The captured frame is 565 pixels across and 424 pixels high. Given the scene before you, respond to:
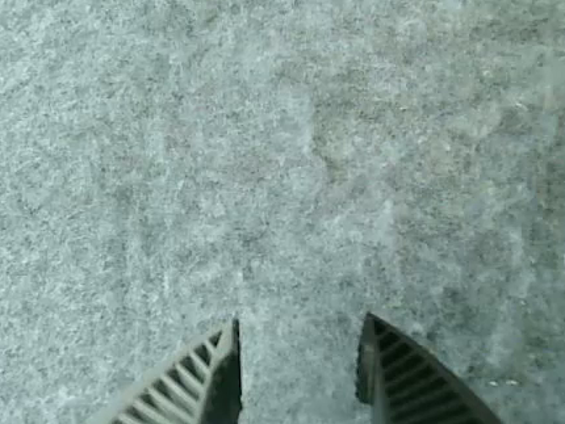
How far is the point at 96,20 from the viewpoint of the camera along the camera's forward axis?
0.22m

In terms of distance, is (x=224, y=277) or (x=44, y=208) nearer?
(x=224, y=277)

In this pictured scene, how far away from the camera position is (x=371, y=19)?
0.19 m

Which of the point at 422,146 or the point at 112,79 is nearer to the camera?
the point at 422,146

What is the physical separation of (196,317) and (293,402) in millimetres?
38

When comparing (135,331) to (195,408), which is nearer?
(195,408)

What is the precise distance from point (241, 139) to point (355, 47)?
45 millimetres

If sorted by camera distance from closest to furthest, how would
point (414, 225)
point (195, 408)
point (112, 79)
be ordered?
point (195, 408) → point (414, 225) → point (112, 79)

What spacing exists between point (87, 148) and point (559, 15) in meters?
0.15

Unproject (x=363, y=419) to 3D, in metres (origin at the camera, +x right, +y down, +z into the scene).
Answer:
(0.021, 0.053, 0.149)

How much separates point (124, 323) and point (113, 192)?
1.69 inches

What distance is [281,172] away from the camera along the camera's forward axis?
7.01 inches

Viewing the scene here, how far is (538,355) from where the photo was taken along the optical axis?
14.3 centimetres

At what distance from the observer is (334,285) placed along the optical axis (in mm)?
163

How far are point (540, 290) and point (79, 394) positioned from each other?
132mm

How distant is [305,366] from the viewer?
157mm

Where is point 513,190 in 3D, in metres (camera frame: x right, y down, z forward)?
(0.061, -0.006, 0.158)

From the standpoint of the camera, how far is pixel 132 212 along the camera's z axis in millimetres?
188

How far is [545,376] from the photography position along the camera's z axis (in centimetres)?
14.2

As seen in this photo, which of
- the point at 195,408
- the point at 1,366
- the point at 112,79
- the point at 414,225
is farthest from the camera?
the point at 112,79

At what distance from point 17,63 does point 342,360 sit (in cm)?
15.9

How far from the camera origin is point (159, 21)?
0.21 m

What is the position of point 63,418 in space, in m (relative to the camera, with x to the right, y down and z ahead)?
(-0.064, 0.061, 0.173)
